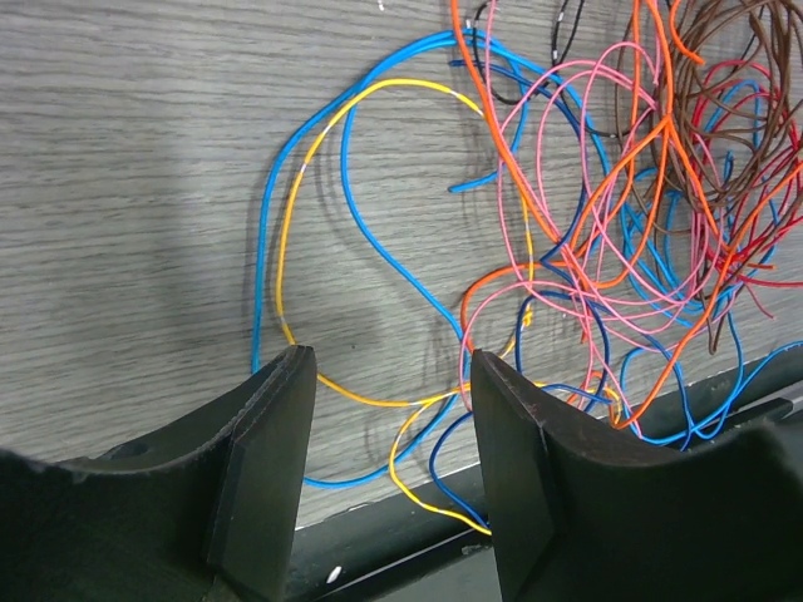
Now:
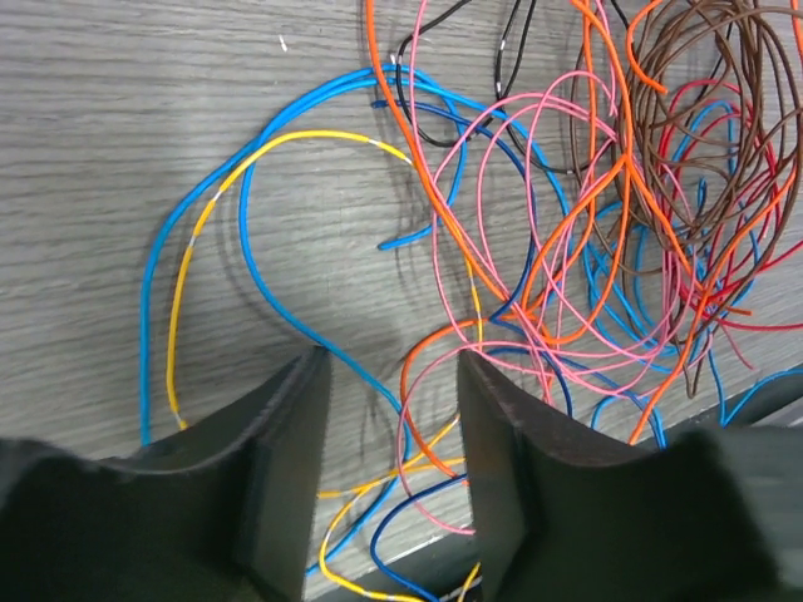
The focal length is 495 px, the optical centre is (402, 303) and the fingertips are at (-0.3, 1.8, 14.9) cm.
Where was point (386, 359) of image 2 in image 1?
[450, 291]
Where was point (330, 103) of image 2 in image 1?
[415, 59]
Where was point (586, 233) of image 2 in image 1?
[624, 194]
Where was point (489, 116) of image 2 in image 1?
[547, 79]
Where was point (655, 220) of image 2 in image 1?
[687, 182]
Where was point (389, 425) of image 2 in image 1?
[447, 352]
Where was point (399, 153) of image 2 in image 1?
[474, 106]
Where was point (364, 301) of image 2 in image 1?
[434, 237]
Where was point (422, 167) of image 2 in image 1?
[492, 121]
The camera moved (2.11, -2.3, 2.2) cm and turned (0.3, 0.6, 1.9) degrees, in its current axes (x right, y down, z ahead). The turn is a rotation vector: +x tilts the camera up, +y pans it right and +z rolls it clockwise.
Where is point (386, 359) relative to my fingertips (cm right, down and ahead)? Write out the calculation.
Match in image 1: (450, 291)
Lens distortion: small
With the camera's turn undone = (450, 291) rotated by (-0.3, -0.6, -1.9) degrees = (444, 292)
Parallax in y = 292 − 359 = -67 px
Pixels from centre = 292 − 303 = -11 px
Depth = (focal length × move down − pixels from centre × move ahead) / parallax = (495 × (-2.3) − (-11) × 2.2) / (-67) = (-1138.5 − (-24.2)) / (-67) = -1114.3 / (-67) = 16.6 cm
Right of the camera = (x − centre x) × depth / focal length = (386 − 402) × 16.6 / 495 = -0.5 cm
Down from the camera = (y − centre y) × depth / focal length = (359 − 303) × 16.6 / 495 = 1.9 cm
Offset = (right, down, depth) − fingertips = (-0.5, 1.9, 16.6) − (-0.3, 1.8, 14.9) = (-0.2, 0.1, 1.7) cm
Between the fingers? maybe
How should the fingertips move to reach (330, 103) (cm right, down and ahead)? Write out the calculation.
Match in image 1: (415, 59)
Lens distortion: small
With the camera's turn undone = (415, 59) rotated by (-0.3, -0.6, -1.9) degrees = (402, 62)
Parallax in x = 402 − 330 = 72 px
Pixels from centre = 402 − 402 = 0 px
Depth = (focal length × move right − pixels from centre × move ahead) / parallax = (495 × 2.11 − 0 × 2.2) / 72 = (1044.45 − 0) / 72 = 1044.45 / 72 = 14.5 cm
Right of the camera = (x − centre x) × depth / focal length = (330 − 402) × 14.5 / 495 = -2.1 cm
Down from the camera = (y − centre y) × depth / focal length = (103 − 303) × 14.5 / 495 = -5.9 cm
Offset = (right, down, depth) − fingertips = (-2.1, -5.9, 14.5) − (-0.3, 1.8, 14.9) = (-1.8, -7.7, -0.4) cm
Between the fingers? no
